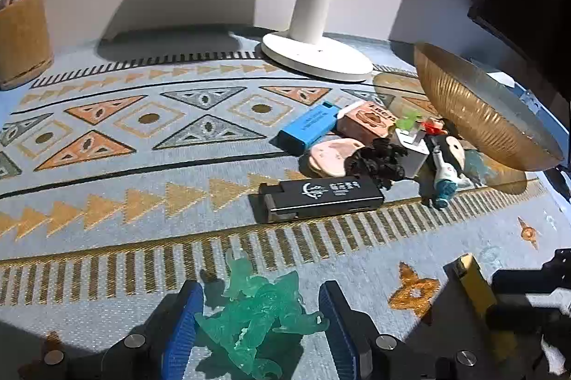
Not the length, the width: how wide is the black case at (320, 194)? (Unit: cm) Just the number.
2.4

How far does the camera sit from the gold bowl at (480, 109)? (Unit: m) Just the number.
0.205

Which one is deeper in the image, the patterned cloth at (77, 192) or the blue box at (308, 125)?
blue box

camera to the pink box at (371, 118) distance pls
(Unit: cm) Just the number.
22.4

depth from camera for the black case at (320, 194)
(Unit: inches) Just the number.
6.6

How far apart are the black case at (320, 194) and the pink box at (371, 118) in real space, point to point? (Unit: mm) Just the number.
109

